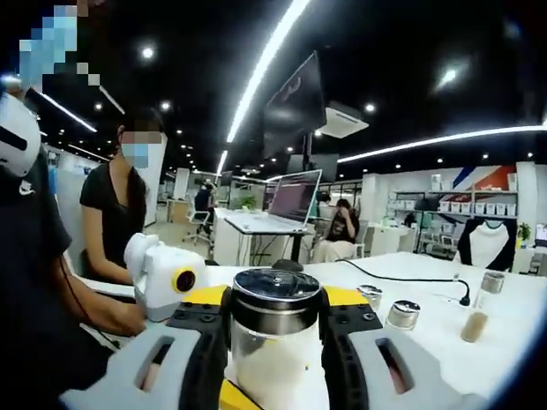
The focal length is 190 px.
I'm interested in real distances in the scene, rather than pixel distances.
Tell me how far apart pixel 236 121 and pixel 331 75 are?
2079 mm

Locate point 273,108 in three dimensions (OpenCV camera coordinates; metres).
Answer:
(0.001, -0.546, 0.949)

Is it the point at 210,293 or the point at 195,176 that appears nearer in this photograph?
the point at 210,293

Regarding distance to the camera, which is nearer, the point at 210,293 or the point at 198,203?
the point at 210,293

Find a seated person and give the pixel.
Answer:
[118, 218]

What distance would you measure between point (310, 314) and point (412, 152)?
18.336ft

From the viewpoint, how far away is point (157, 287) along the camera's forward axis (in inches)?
4.80

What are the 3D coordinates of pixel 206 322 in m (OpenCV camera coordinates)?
(-0.028, 0.049, 0.063)

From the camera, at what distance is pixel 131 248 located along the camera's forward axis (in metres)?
0.13

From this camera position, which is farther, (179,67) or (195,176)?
(195,176)

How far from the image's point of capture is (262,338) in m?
0.08

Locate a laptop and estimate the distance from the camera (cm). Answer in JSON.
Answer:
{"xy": [293, 197], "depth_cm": 82.4}

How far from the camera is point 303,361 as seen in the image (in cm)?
8.4

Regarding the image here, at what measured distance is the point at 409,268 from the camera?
0.59 meters

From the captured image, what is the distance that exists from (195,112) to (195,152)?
251.3 cm

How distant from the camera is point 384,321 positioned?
26.0 cm

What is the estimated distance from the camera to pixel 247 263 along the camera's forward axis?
200.9 cm

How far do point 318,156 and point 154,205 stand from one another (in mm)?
4472

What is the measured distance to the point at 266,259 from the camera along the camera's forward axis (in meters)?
2.29
